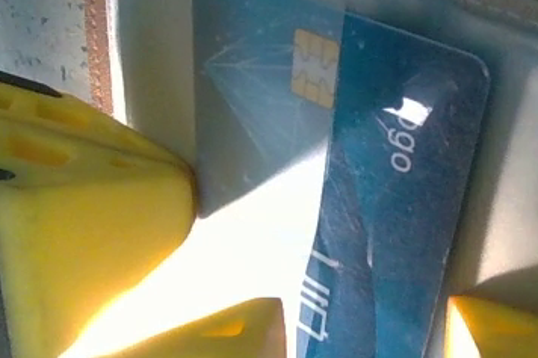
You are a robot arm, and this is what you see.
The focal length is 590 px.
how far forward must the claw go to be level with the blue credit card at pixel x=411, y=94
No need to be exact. 1cm
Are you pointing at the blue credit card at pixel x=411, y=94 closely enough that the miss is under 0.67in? no
